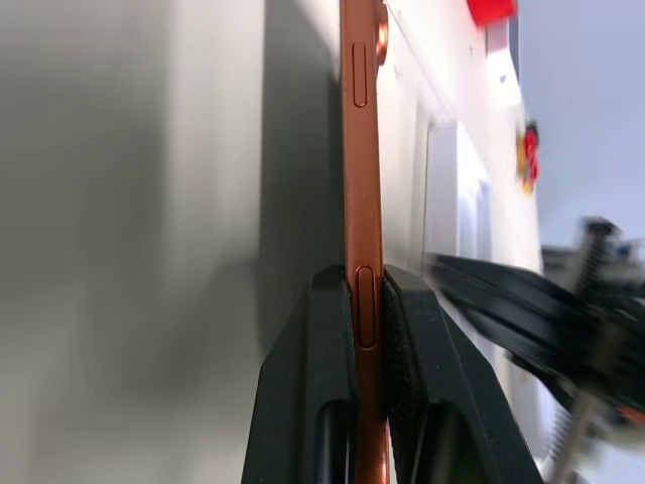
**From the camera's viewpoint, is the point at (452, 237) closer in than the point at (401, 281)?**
no

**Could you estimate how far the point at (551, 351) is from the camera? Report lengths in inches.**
6.1

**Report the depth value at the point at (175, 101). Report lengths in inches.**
3.8

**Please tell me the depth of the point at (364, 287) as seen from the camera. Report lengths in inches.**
3.3

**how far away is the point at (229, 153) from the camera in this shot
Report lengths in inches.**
4.3

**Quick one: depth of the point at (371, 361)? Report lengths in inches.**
3.2

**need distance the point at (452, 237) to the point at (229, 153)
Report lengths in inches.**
6.3

